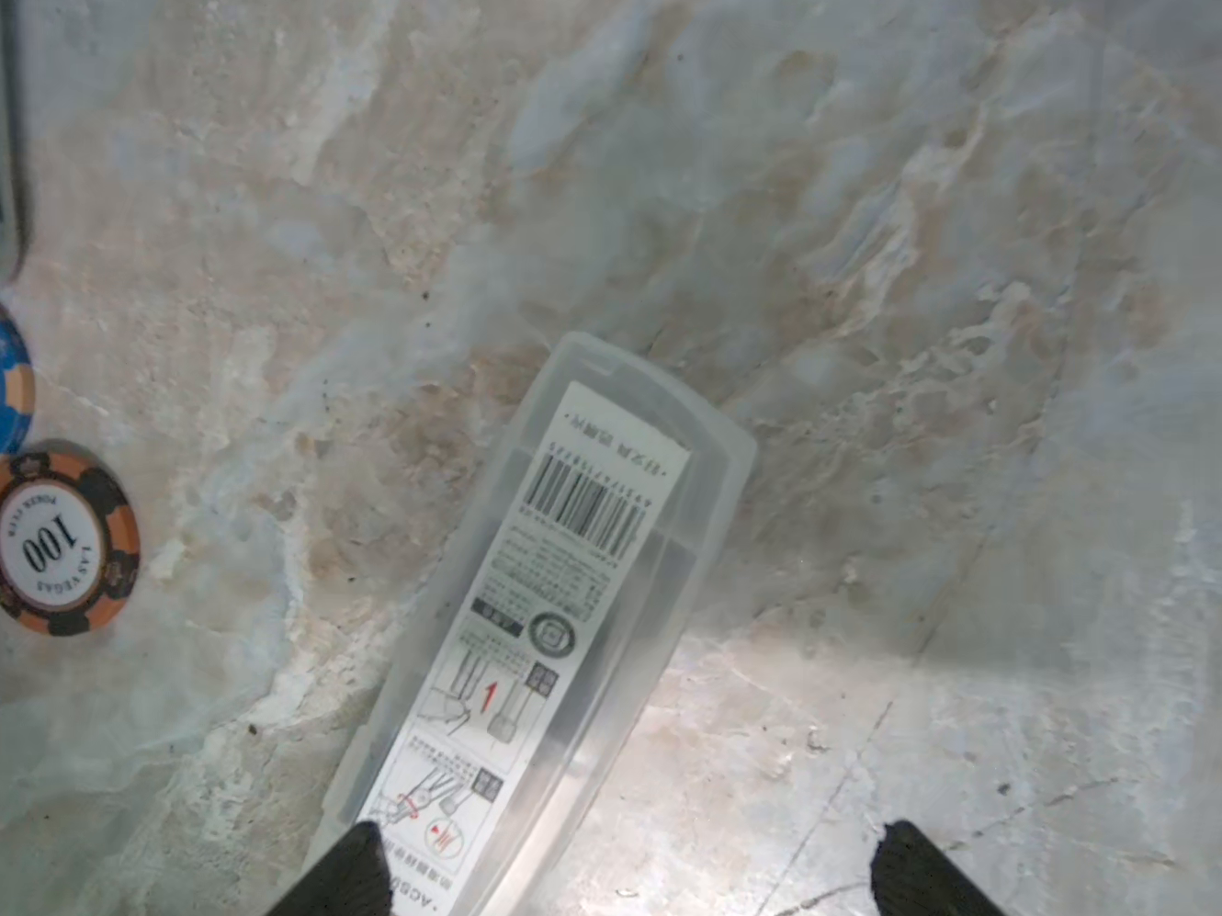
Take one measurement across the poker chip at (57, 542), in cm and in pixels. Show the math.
Actual span ≈ 4.1 cm
Edges: (57, 448), (57, 635)
Apparent span = 635 - 448 = 187 px
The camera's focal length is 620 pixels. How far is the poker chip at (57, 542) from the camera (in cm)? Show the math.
Depth = focal length * actual span / apparent span = 620 * 4.1 / 187 = 13.6 cm
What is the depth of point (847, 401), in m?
0.12
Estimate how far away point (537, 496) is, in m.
0.12
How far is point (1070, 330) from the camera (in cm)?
11.6
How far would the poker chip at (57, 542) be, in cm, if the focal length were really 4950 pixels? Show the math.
Depth = focal length * actual span / apparent span = 4950 * 4.1 / 187 = 108.5 cm
